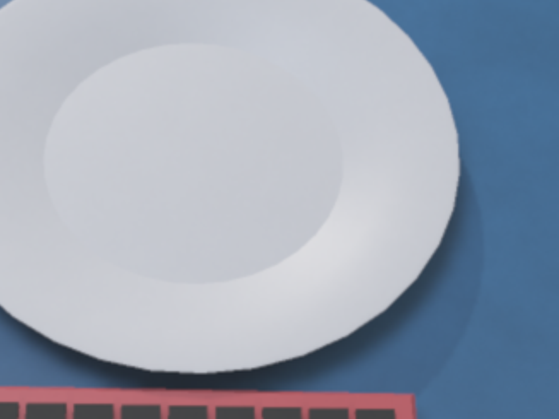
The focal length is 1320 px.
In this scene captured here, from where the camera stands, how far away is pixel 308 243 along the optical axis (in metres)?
0.594

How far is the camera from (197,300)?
570 millimetres

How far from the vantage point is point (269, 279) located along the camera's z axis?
1.901 feet

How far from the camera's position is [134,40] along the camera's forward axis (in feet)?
2.144

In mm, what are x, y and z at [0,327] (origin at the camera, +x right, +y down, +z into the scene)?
(-120, 51, 564)

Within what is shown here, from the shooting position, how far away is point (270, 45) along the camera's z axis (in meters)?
0.657

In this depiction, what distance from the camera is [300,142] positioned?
62.7 cm

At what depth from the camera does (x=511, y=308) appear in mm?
587

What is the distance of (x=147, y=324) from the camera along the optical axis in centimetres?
55.5

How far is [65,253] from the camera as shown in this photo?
578mm
